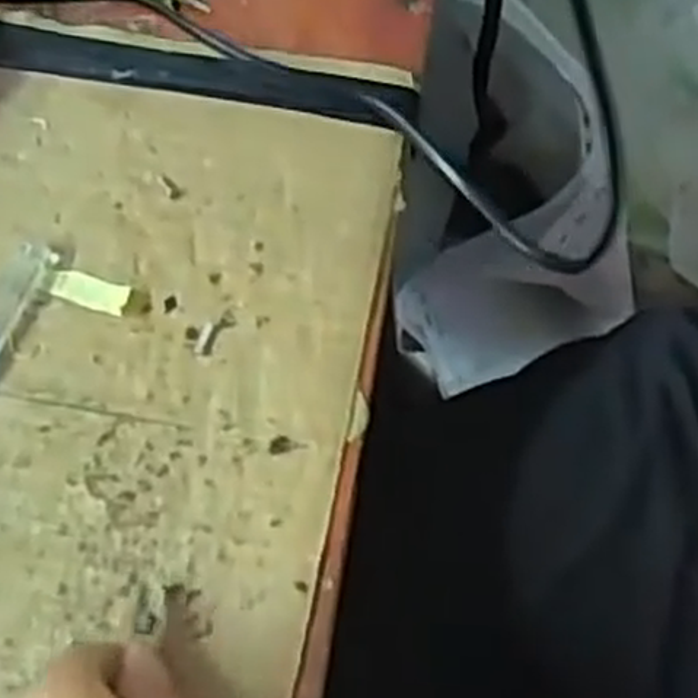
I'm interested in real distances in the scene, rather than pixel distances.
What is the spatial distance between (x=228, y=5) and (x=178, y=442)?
6.33 inches

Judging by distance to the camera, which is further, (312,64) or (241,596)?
(312,64)

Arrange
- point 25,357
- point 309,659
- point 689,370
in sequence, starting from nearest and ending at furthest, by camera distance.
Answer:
point 309,659
point 25,357
point 689,370

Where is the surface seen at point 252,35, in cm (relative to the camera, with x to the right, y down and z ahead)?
(-3.4, -10.9, 38.5)

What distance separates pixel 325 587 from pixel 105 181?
0.147m

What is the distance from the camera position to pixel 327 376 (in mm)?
338

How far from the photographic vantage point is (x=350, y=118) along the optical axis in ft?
1.204

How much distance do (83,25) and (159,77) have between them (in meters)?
0.035

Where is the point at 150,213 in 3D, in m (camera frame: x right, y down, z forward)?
(-0.064, -0.043, 0.357)

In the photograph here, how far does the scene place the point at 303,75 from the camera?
371mm

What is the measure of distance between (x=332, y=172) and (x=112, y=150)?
0.239 feet

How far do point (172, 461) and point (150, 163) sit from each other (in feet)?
0.325

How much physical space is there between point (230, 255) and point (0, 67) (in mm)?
109

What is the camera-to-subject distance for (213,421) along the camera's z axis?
1.098ft

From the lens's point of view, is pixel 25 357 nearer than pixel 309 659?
No

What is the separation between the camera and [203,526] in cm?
32.3

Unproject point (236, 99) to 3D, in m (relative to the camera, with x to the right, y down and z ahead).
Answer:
(-0.038, -0.083, 0.370)

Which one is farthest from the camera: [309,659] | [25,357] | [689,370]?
[689,370]

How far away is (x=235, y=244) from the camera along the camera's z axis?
0.353 meters

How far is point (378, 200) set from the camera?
1.173ft

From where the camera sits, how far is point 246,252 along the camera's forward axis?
0.351 metres

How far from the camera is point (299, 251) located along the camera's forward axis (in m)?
0.352
